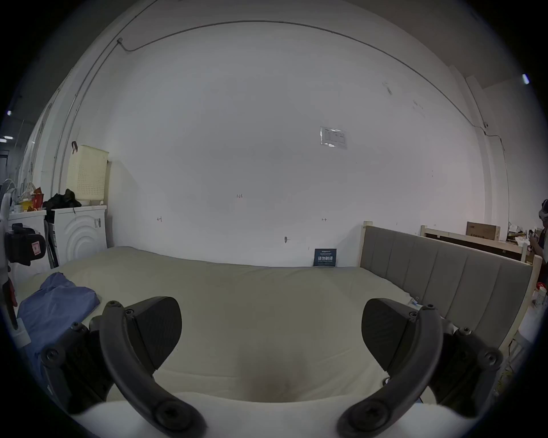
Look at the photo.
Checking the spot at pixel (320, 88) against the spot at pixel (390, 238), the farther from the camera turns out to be the spot at pixel (320, 88).
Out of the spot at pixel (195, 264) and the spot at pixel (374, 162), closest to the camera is the spot at pixel (195, 264).
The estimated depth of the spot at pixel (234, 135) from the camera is 1.044 m.
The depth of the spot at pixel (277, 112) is 1.050 m.
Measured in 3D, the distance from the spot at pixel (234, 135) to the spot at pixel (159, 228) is 0.909 m.
